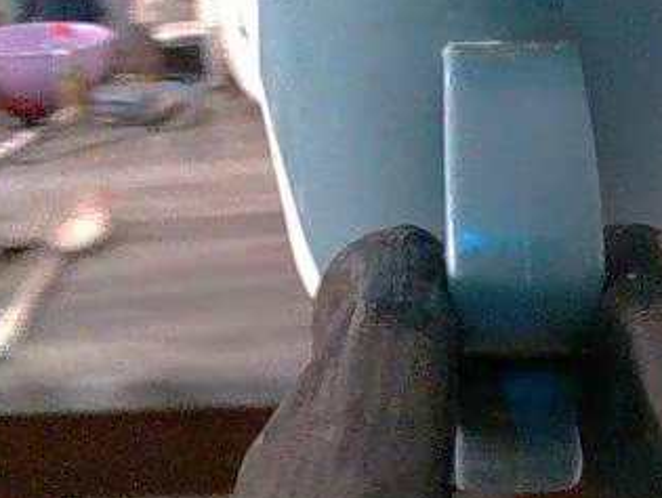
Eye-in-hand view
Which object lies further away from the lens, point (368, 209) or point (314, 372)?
Of the two, point (368, 209) and point (314, 372), the farther is point (368, 209).
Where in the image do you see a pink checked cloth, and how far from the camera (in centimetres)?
I'd need a view that shows the pink checked cloth, and this one doesn't.
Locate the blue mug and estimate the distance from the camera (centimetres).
(501, 36), 9.1 centimeters
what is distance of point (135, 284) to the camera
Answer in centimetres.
From the lens, point (135, 284) is about 50.1 centimeters away.
